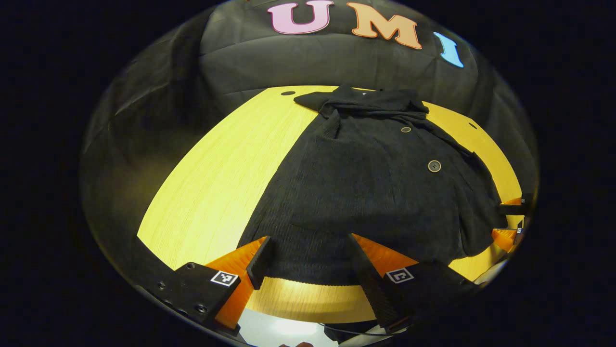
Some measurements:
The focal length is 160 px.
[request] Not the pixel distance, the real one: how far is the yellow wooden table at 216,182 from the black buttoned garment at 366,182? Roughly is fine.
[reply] About 8 inches.
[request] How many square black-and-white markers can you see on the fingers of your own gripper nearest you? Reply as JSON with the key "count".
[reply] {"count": 2}
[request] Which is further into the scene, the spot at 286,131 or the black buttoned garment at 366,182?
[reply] The spot at 286,131 is the more distant one.
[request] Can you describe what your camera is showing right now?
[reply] A black garment with buttons lies on a yellow wooden table between orange and black gripper fingers, with colourful letters on a dark backdrop behind it.
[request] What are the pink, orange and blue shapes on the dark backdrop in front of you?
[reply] They are the letters U, M and I.
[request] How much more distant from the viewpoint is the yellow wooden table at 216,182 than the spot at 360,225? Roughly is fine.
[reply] by 2 inches
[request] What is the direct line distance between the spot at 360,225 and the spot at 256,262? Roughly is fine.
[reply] About 4 inches.
